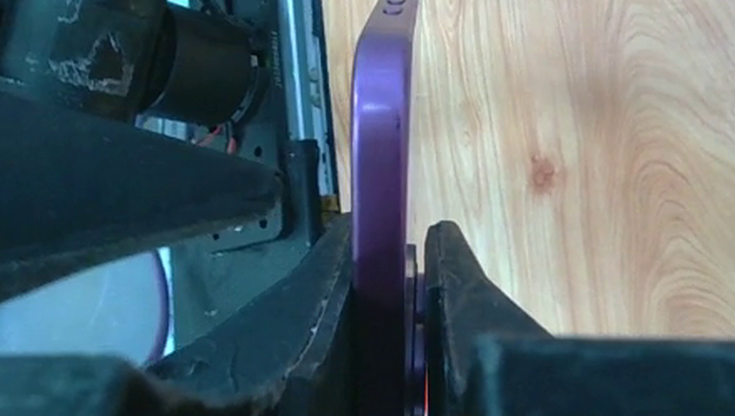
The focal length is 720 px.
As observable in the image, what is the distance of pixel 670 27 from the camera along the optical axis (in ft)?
0.88

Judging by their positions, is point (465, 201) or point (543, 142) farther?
point (465, 201)

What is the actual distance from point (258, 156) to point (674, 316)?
23.7cm

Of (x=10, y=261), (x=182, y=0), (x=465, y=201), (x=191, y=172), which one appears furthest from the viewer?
(x=182, y=0)

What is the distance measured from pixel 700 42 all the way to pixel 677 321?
10.6 centimetres

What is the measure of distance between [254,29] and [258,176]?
266mm

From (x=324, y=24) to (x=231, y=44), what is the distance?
0.05 m

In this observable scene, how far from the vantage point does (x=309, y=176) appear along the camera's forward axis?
0.40m

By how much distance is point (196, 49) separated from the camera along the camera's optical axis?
1.211ft

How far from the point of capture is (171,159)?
16.2cm

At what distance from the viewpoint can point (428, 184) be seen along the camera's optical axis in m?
0.34

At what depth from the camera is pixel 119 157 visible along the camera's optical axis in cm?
15.9

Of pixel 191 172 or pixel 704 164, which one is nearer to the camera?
pixel 191 172

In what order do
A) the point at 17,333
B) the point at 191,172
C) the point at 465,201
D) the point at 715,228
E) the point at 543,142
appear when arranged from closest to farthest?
the point at 191,172 → the point at 715,228 → the point at 543,142 → the point at 465,201 → the point at 17,333

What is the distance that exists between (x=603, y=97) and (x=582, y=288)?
0.08 meters

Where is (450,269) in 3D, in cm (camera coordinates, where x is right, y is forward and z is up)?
(1.3, 10.8, -0.9)

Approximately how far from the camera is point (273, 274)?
404mm

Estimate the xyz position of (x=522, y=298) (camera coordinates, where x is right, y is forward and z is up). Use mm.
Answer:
(67, 307, -38)

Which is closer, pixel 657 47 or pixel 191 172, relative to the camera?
pixel 191 172

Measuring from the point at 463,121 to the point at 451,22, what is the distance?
49mm

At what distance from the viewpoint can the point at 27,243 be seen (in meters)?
0.14

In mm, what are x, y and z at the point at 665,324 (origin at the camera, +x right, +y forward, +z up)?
(113, 267, -44)

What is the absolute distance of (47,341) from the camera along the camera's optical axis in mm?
548
